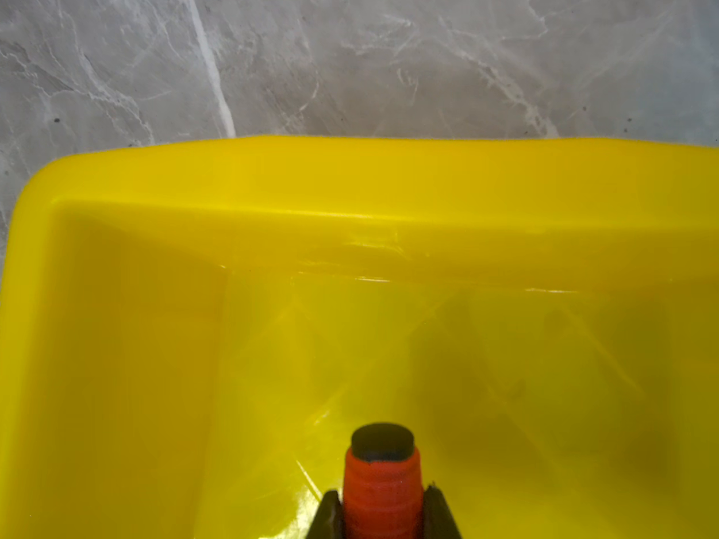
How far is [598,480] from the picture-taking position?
115 millimetres

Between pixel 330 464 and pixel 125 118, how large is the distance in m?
0.171

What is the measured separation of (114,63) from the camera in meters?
0.197

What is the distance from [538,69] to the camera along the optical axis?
147mm

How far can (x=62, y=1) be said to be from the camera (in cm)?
21.3

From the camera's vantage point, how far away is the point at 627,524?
11.1cm

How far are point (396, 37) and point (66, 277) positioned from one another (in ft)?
0.466

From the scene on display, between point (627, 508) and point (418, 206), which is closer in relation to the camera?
point (418, 206)

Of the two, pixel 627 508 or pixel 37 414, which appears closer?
pixel 37 414

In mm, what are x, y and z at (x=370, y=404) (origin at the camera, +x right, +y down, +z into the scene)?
(5, 45, 136)

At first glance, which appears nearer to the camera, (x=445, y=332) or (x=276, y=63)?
(x=445, y=332)

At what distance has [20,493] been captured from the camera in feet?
0.276

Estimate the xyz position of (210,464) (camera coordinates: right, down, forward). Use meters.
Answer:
(-0.055, 0.068, 0.145)

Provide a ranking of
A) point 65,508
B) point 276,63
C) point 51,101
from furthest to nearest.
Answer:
point 51,101, point 276,63, point 65,508

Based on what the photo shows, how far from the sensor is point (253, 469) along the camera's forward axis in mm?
141

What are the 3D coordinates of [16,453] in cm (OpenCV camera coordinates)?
(-7.1, 3.6, 8.4)

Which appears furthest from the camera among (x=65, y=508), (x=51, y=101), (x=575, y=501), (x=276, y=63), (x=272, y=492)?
(x=51, y=101)

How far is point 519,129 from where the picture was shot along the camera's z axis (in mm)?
145

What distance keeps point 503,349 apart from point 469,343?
0.012 meters

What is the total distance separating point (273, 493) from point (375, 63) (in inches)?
6.37

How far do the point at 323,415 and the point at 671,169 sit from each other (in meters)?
0.120

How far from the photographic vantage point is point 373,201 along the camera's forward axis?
2.90 inches

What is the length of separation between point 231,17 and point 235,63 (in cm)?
2.2
